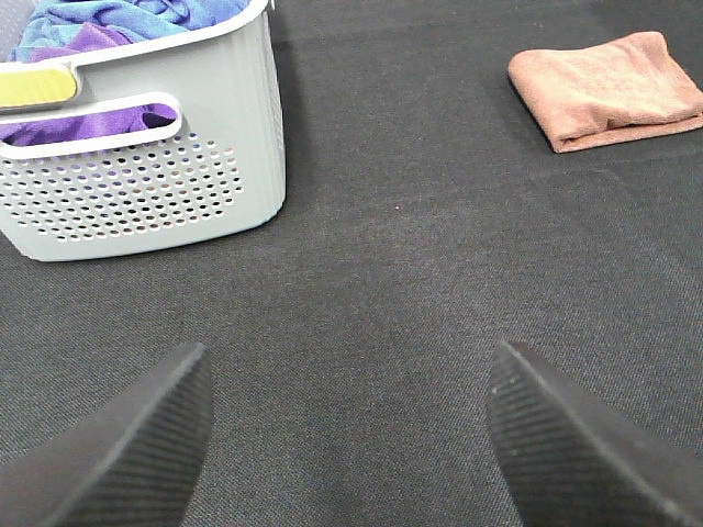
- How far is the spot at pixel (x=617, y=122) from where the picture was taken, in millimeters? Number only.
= 529
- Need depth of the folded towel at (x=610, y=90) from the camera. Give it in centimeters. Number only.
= 54.8
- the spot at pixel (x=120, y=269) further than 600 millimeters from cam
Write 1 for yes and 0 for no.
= 0
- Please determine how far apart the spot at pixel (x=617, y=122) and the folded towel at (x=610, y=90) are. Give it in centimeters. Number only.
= 4.1
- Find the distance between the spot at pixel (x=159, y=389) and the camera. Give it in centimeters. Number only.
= 9.4
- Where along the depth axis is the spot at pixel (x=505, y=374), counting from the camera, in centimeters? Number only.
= 11.0
